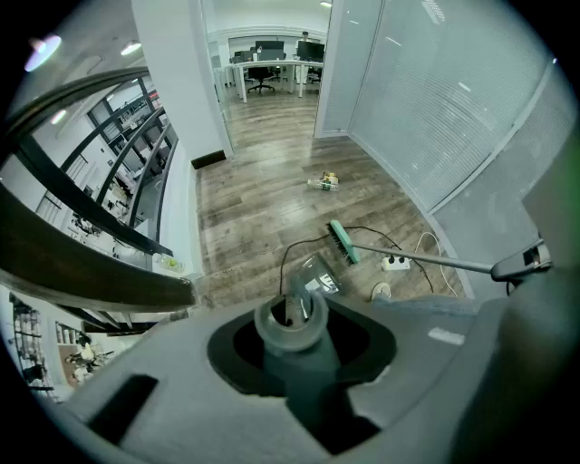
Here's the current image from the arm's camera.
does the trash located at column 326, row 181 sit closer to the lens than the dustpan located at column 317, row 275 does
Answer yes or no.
no
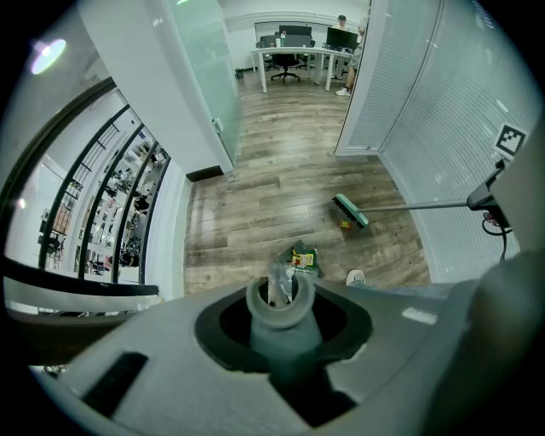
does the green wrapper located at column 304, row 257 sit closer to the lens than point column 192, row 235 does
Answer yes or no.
yes
